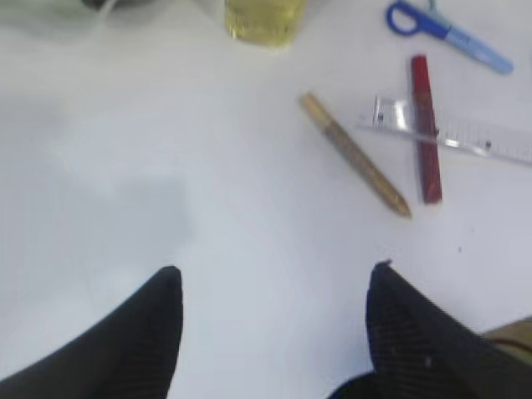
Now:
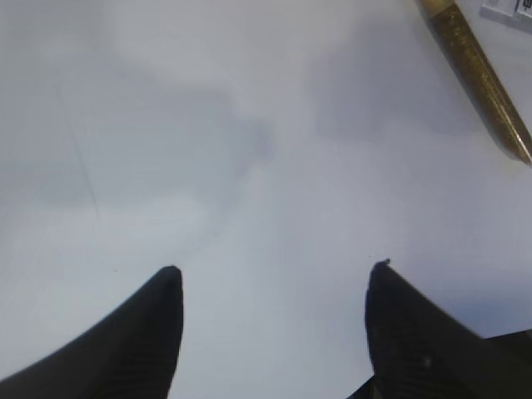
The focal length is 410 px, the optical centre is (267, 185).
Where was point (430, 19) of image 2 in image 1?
[322, 131]
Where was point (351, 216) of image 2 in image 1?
[292, 272]
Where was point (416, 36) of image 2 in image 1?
[316, 143]
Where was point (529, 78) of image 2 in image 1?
[397, 162]
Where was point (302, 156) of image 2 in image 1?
[250, 231]
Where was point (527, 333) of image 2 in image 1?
hidden
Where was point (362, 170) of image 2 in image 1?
[295, 236]
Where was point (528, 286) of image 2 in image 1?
hidden
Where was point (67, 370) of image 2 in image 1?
on the gripper
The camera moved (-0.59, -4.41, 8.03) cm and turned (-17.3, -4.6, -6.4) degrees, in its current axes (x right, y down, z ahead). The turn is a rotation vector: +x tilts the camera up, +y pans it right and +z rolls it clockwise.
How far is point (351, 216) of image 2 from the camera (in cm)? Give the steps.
Match in image 1: (292, 272)
Lens distortion: small
Without the rotation = (292, 272) rotated by (17.3, 4.6, 6.4) degrees = (322, 151)
Disparity in y = 151 - 216 = -65 px
Pixels from centre = 151 - 185 = -34 px
Depth = (focal length * move down - pixels from centre * move ahead) / disparity = (410 * (-4.41) - (-34) * 8.03) / (-65) = (-1808.1 - (-273.02)) / (-65) = -1535.08 / (-65) = 23.6 cm
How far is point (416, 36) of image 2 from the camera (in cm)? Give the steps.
Match in image 1: (316, 143)
Lens distortion: small
Without the rotation = (316, 143) rotated by (17.3, 4.6, 6.4) degrees = (368, 17)
Disparity in x = 368 - 416 = -48 px
Pixels from centre = 368 - 267 = 101 px
Depth = (focal length * move right - pixels from centre * move ahead) / disparity = (410 * (-0.59) - 101 * 8.03) / (-48) = (-241.9 - 811.03) / (-48) = -1052.93 / (-48) = 21.9 cm
